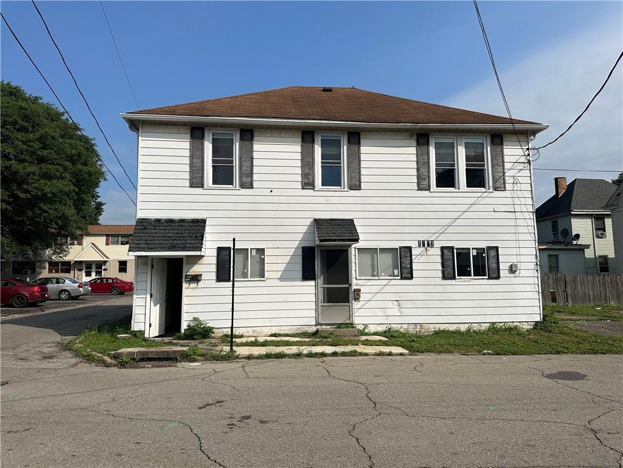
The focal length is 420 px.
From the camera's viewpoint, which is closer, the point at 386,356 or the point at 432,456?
the point at 432,456

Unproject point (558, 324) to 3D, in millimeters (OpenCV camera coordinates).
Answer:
(7566, 2764, 12922)

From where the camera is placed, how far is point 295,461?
4.02m

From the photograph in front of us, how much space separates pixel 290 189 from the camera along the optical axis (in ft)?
40.7

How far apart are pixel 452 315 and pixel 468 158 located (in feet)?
16.0

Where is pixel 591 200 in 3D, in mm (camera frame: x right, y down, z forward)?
(21148, -2554, 31953)

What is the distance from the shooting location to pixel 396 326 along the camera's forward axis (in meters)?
12.4

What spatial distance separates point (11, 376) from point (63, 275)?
3363cm

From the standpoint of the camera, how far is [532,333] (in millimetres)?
12289

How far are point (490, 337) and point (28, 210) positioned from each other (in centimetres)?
2576

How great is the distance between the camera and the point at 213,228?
12000 mm

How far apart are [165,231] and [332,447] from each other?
28.2ft

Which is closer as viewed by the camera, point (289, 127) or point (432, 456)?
point (432, 456)

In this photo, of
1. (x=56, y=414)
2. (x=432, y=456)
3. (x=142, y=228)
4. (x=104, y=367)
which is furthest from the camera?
(x=142, y=228)

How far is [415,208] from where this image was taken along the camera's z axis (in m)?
12.8

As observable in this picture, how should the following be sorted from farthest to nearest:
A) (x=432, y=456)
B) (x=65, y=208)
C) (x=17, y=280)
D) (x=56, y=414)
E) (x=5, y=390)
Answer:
(x=65, y=208), (x=17, y=280), (x=5, y=390), (x=56, y=414), (x=432, y=456)

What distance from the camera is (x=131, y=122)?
1210cm

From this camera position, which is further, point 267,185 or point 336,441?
point 267,185

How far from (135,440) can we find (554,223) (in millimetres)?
35741

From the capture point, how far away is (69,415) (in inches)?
215

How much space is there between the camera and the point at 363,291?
12320 millimetres

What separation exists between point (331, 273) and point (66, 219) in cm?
2218

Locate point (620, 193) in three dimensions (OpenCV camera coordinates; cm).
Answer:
(1983, -260, 2712)
